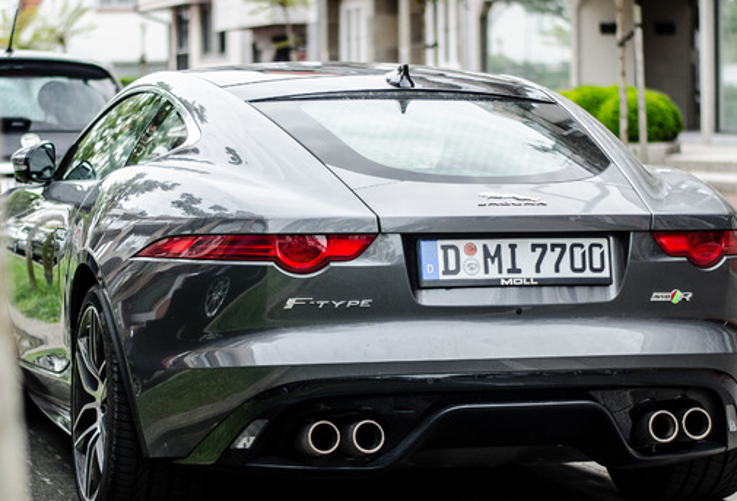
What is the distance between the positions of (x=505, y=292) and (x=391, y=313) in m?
0.34

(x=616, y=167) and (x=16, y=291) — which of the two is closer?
(x=616, y=167)

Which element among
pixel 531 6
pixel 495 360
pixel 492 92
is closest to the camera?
pixel 495 360

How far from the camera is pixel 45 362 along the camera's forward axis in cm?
622

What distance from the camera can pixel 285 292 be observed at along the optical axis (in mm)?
4595

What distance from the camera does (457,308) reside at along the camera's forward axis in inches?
184

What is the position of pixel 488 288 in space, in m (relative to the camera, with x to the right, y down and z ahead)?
(0.33, 0.11, 4.70)

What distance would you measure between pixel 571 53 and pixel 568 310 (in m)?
30.5

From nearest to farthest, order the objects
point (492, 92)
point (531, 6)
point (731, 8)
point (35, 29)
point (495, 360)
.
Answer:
point (495, 360) → point (492, 92) → point (731, 8) → point (531, 6) → point (35, 29)

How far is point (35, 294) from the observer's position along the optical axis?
636 centimetres

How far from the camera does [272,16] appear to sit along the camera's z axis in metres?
46.6

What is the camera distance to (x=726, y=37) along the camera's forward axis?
30961mm

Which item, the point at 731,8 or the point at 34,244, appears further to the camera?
the point at 731,8

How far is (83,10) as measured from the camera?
215 feet

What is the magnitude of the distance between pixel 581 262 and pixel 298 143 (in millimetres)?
925

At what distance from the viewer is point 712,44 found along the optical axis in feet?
100

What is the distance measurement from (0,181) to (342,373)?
5186 mm

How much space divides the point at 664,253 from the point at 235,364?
4.24ft

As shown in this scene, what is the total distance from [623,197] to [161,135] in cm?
159

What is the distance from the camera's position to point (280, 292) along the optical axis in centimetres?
460

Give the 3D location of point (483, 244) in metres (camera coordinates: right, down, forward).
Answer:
(0.32, -0.02, 4.72)

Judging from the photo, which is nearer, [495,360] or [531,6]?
[495,360]

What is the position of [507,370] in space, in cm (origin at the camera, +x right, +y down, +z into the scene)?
(38, 33, 464)
